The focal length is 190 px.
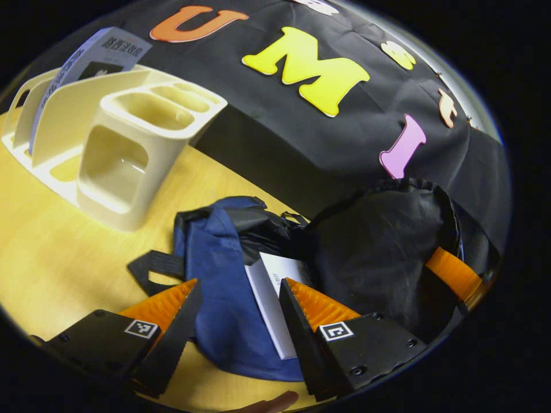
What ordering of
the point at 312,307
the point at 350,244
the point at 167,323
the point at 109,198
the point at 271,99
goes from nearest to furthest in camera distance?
the point at 167,323
the point at 312,307
the point at 109,198
the point at 350,244
the point at 271,99

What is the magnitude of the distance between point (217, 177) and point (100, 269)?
368mm

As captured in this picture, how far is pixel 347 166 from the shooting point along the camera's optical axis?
54.5 cm

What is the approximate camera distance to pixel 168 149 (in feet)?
0.40

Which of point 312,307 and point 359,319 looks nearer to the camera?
point 359,319

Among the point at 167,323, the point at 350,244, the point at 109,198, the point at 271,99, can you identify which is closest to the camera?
the point at 167,323

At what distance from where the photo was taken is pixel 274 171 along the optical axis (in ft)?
1.82

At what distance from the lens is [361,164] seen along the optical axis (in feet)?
1.77

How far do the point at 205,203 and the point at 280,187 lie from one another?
0.32 metres

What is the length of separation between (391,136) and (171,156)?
63.9 centimetres

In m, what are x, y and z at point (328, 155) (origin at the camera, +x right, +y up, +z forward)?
(0.167, 0.178, 0.529)

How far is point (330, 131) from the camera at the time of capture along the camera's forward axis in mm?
497

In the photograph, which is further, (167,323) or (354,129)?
(354,129)

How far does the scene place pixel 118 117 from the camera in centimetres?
8.2

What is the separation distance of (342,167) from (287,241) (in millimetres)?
371

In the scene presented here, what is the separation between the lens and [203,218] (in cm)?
22.1

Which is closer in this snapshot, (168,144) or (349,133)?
(168,144)

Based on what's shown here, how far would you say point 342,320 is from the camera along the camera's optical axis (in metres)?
0.08

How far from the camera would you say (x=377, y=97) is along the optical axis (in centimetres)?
44.0

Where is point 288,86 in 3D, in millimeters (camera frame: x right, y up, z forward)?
(57, 395, 421)

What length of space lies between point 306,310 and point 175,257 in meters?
0.14

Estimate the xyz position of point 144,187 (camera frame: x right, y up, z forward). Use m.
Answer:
(-0.121, 0.021, 0.138)

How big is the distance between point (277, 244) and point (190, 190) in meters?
0.20
